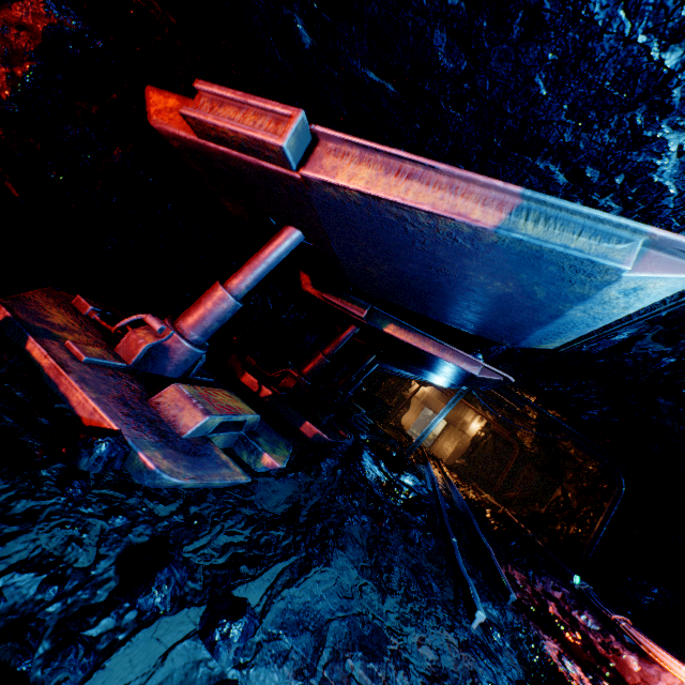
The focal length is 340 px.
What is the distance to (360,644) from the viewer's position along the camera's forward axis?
170 cm

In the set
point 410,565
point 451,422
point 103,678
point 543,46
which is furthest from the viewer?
point 451,422

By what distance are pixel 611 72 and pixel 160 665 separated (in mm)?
2241

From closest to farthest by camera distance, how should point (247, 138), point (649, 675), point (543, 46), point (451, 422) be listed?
point (543, 46), point (247, 138), point (649, 675), point (451, 422)

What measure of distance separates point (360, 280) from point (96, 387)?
2.04m

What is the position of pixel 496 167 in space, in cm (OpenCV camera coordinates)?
(70, -80, 156)

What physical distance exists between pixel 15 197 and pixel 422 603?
4571 mm

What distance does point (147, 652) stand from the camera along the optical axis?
1027 millimetres

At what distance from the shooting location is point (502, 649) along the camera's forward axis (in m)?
2.89

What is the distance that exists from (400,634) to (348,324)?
13.7 ft

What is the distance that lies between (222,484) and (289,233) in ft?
5.73

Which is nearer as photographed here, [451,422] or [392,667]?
[392,667]

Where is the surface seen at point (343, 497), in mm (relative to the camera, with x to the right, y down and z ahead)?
(5, 1548, 3428)

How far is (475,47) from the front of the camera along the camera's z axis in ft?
3.72

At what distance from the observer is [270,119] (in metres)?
1.70

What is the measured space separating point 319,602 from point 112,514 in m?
1.11

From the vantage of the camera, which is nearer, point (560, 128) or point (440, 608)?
point (560, 128)

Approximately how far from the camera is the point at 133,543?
4.22ft

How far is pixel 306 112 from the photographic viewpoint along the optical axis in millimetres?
1757

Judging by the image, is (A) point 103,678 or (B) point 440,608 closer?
(A) point 103,678

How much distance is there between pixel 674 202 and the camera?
133 cm

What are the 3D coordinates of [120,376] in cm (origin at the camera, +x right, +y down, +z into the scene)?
(-137, 21, 212)

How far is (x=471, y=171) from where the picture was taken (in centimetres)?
165
